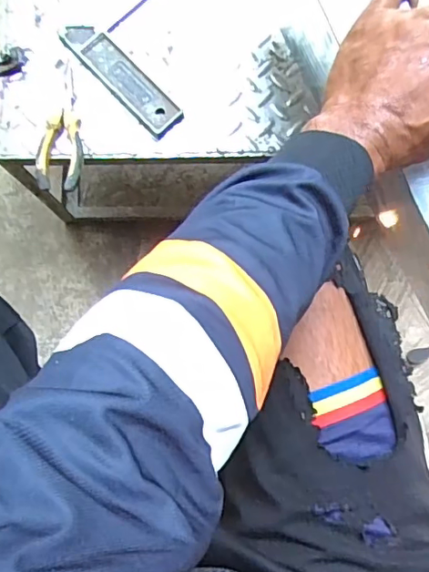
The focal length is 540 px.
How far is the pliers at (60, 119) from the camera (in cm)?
63.5
